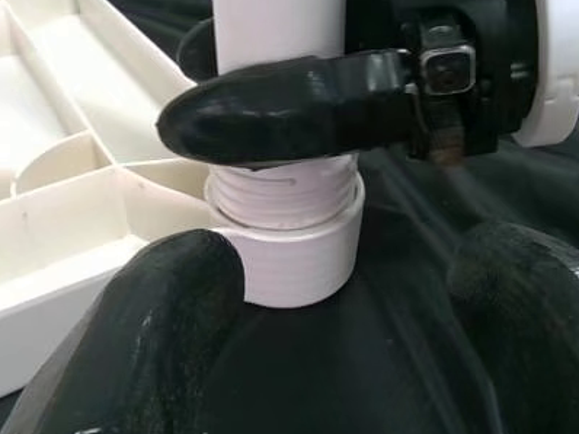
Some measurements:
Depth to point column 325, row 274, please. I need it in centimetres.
That's 18.8 centimetres.
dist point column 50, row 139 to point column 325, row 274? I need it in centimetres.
Best guess: 14.0 centimetres.
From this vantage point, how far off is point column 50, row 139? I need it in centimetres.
Looks like 25.4 centimetres.
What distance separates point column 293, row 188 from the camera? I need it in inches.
Estimated at 6.6 inches.
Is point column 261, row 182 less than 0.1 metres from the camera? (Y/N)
N
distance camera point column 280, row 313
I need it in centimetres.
19.8 centimetres, roughly.
